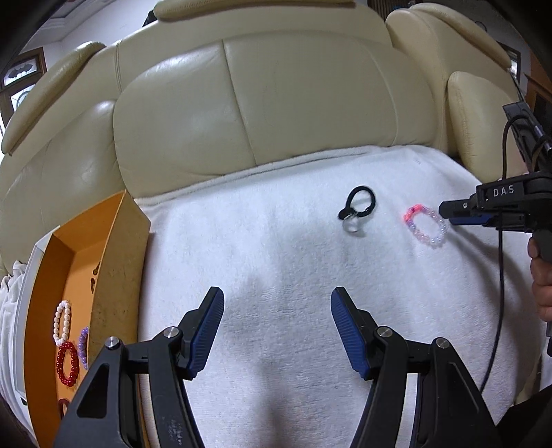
please estimate depth for the white towel at (276, 262)
Options: 328 mm | 962 mm | 562 mm | 192 mm
192 mm
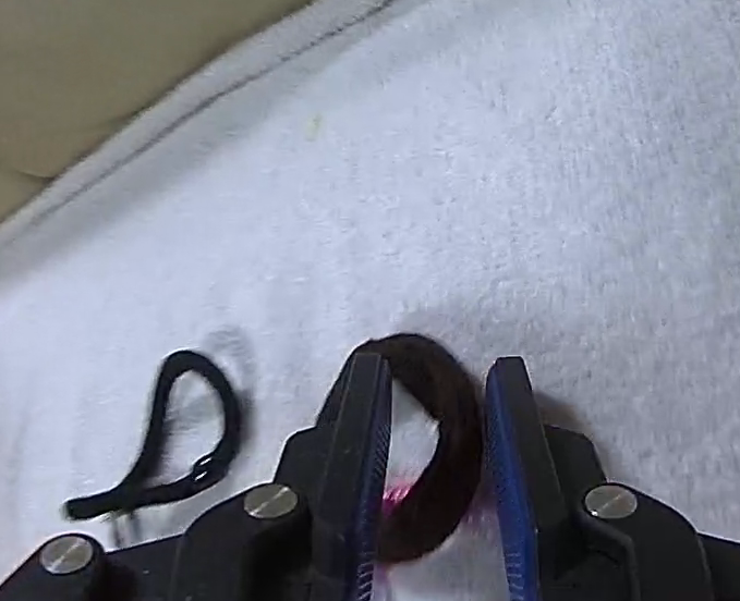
please estimate depth for the spot at (370, 4)
Options: 321 mm | 199 mm | 123 mm | 519 mm
199 mm
